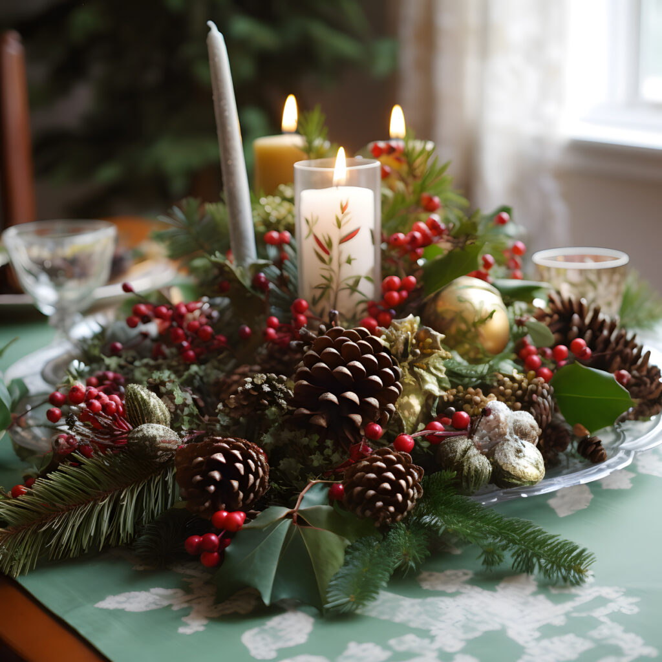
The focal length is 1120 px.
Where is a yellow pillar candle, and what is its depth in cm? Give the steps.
Pixel: (278, 154)
Edge pixels: (265, 193), (295, 99)
Size in the image = sqrt((295 - 265)^2 + (193 - 99)^2) = 99 px
Real size ≈ 9.9 cm
Depth = focal length * real size / size in the image = 1120 * 9.9 / 99 = 112.0 cm
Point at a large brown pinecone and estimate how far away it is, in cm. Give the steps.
Pixel: (345, 383)
Edge pixels: (319, 431), (373, 335)
Size in the image = sqrt((373 - 319)^2 + (431 - 335)^2) = 110 px
Real size ≈ 7.6 cm
Depth = focal length * real size / size in the image = 1120 * 7.6 / 110 = 77.4 cm
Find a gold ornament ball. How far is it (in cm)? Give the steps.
Pixel: (469, 317)
Edge pixels: (434, 293), (506, 344)
Size in the image = sqrt((506 - 434)^2 + (344 - 293)^2) = 88 px
Real size ≈ 7.0 cm
Depth = focal length * real size / size in the image = 1120 * 7.0 / 88 = 89.1 cm
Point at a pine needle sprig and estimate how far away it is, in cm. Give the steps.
Pixel: (502, 534)
Edge pixels: (423, 496), (587, 575)
Size in the image = sqrt((587 - 423)^2 + (575 - 496)^2) = 182 px
Real size ≈ 12.2 cm
Depth = focal length * real size / size in the image = 1120 * 12.2 / 182 = 75.1 cm
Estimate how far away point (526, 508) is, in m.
0.819
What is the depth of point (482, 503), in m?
0.775
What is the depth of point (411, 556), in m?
0.739
